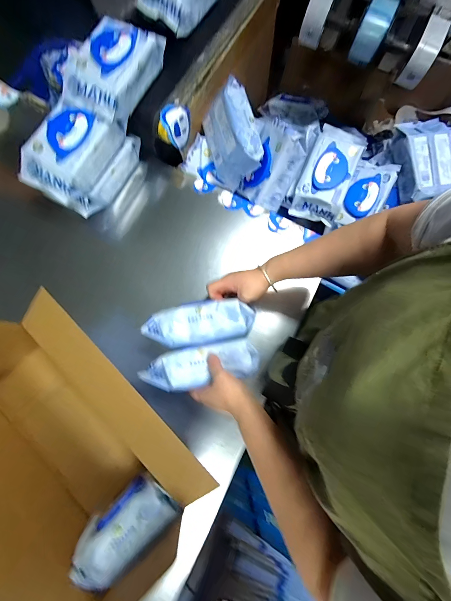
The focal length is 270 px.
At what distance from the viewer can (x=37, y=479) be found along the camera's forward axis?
512mm

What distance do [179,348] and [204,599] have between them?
0.44m

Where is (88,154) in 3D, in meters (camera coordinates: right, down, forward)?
(-0.270, -0.287, 0.532)

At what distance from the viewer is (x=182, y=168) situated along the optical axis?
67.9cm

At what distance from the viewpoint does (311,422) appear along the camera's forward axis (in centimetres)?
25.6

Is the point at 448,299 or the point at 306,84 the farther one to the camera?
the point at 306,84

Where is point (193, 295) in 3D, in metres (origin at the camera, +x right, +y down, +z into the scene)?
(-0.080, -0.013, 0.673)

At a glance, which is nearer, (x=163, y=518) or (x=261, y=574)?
(x=163, y=518)

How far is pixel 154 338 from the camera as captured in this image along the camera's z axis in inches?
19.12

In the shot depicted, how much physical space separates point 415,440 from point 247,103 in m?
0.71

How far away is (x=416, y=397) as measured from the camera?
0.564ft

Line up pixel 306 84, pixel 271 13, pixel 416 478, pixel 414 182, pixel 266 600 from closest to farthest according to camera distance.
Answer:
pixel 416 478 → pixel 266 600 → pixel 414 182 → pixel 271 13 → pixel 306 84

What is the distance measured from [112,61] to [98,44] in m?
0.04

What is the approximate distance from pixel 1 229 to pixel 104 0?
5.103 feet

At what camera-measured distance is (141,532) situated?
0.41 meters

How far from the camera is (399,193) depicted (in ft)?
2.23

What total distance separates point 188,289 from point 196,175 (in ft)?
0.95

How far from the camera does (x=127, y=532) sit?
414 mm

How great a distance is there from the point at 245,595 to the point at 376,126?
6.528 ft

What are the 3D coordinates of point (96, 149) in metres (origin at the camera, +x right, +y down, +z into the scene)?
(-0.258, -0.303, 0.542)

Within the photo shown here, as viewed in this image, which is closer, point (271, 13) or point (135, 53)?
point (135, 53)

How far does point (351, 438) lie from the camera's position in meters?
0.19

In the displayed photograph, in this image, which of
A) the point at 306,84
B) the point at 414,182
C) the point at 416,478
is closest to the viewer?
the point at 416,478
